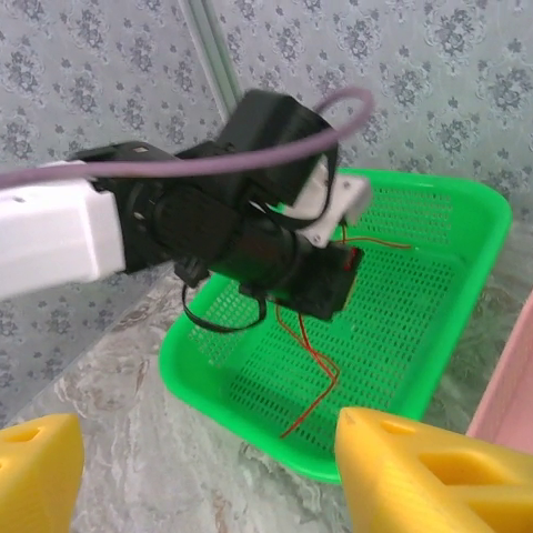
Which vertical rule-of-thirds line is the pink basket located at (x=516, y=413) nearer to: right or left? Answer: right
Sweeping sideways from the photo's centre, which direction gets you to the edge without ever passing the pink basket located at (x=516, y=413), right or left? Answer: left
